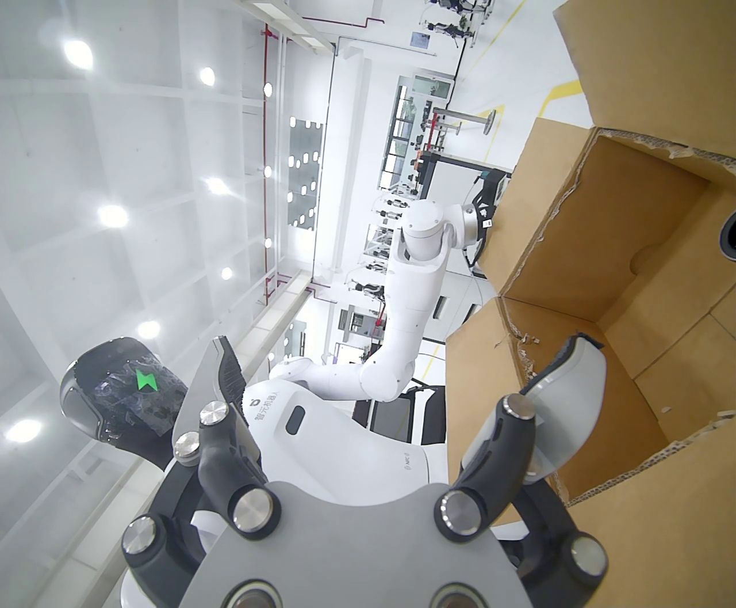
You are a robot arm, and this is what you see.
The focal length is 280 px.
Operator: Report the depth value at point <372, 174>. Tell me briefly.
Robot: It's 5.27 metres away.
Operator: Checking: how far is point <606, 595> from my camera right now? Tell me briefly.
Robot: 0.13 metres or so.
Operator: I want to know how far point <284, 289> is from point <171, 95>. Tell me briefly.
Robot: About 3.78 metres.
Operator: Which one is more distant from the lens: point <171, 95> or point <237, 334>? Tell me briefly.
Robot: That would be point <237, 334>.
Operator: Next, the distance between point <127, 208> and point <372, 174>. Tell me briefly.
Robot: I get 3.82 metres.
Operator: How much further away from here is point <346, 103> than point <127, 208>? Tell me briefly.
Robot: Estimated 1.71 metres.
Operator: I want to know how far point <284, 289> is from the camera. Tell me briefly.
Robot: About 6.19 metres from the camera.
